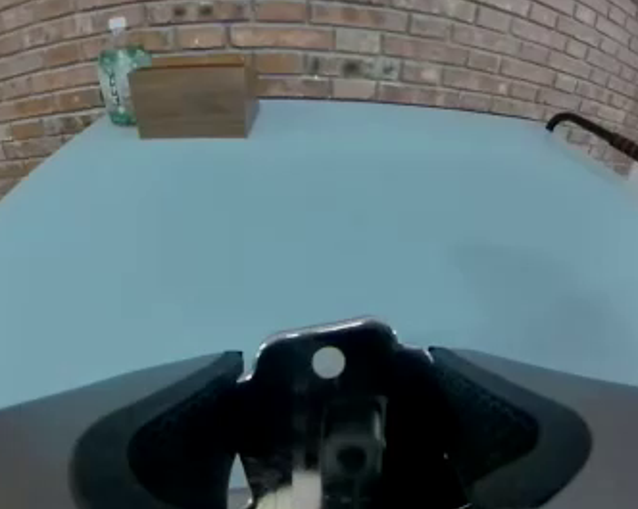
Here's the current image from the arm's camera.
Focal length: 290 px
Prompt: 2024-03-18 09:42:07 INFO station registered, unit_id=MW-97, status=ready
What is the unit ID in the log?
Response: The unit ID is MW-97.

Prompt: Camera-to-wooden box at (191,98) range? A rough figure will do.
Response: 38 cm

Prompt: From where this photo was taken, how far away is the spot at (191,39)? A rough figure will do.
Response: 50 cm

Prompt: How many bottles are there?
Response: There is one bottle.

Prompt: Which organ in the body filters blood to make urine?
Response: The kidney

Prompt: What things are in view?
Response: In view are a bottle, a brown wooden box, a black curved object, a light blue table, a brick wall and a black gripper.

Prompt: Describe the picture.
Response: A black gripper faces a light blue tabletop with a brown wooden box and a greenish bottle at the back, in front of a brick wall.

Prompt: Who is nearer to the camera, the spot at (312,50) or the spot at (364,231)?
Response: the spot at (364,231)

